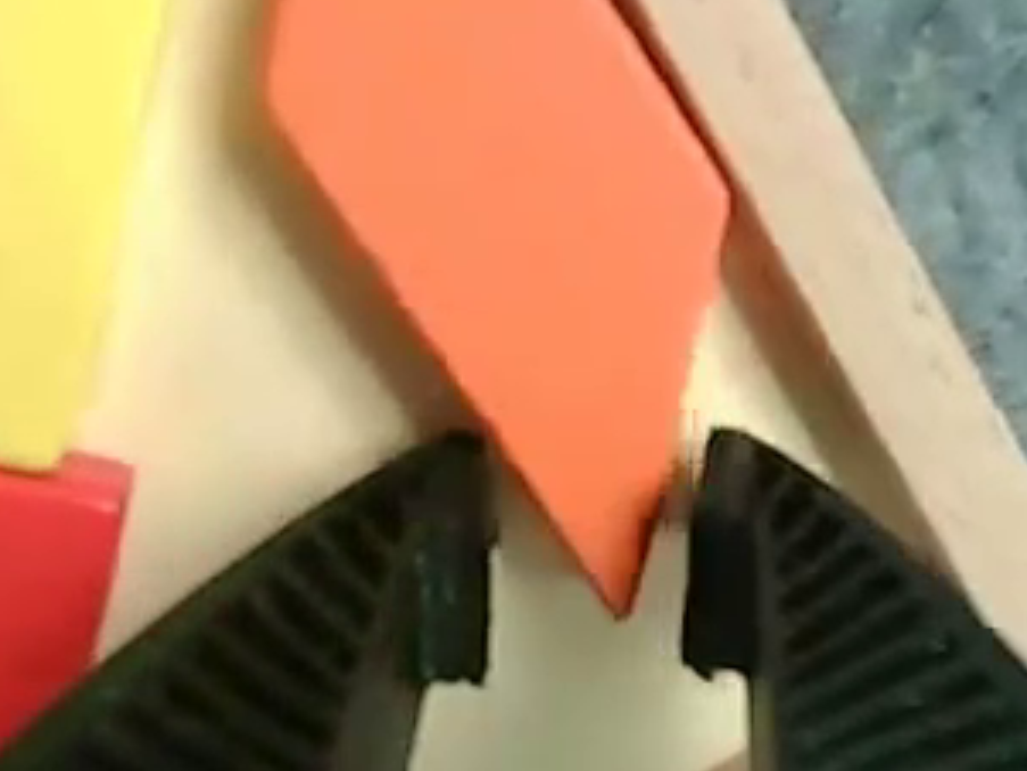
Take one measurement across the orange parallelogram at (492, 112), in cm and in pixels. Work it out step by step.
Real size ≈ 2.5 cm
Edge pixels: (336, 214), (628, 25)
Apparent size = sqrt((628 - 336)^2 + (214 - 25)^2) = 348 px
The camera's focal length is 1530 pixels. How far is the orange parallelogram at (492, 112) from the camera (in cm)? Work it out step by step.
Distance from the camera = focal length * real size / apparent size = 1530 * 2.5 / 348 = 11.0 cm
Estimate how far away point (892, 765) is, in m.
0.09
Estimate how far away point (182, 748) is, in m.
0.09
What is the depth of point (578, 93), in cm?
11.2
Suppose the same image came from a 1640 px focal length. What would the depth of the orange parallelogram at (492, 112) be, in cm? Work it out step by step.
Distance from the camera = focal length * real size / apparent size = 1640 * 2.5 / 348 = 11.8 cm
